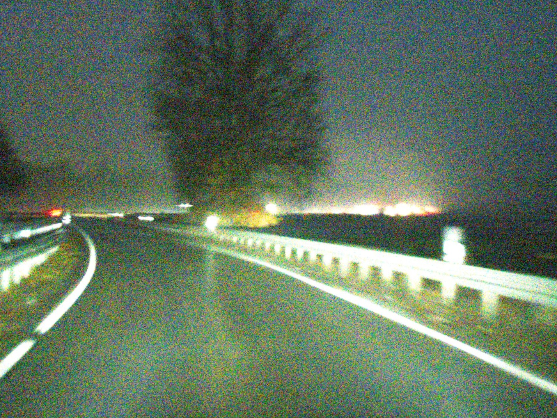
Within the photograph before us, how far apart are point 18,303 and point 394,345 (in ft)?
21.2

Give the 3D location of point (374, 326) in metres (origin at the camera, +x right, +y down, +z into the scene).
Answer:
(1.28, 1.50, 8.48)

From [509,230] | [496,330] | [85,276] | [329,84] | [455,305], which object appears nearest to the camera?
[496,330]

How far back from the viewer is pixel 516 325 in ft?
26.0

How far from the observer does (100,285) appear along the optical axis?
43.0 ft

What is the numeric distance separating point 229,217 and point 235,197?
1274 mm

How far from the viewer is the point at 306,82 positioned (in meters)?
34.2

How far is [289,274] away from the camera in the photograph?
15.1 metres

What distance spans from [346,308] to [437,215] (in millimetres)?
2045

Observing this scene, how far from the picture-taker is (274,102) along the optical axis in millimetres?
30871

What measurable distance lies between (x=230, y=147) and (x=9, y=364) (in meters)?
28.8

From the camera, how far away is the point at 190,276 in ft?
48.9

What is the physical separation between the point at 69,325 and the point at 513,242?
9.19 metres

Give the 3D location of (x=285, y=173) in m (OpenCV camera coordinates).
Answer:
(0.34, -1.66, 30.78)

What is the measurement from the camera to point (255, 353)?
6.86m

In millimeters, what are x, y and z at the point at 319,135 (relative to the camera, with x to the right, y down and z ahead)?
(2273, -3930, 35366)

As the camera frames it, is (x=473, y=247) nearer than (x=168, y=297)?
Yes

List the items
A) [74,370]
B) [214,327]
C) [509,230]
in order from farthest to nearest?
[509,230] > [214,327] > [74,370]

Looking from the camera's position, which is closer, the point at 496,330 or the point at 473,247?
the point at 496,330

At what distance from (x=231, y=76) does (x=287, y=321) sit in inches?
968

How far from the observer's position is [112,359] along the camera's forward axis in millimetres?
6612

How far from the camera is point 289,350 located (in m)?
7.00

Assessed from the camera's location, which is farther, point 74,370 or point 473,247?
point 473,247
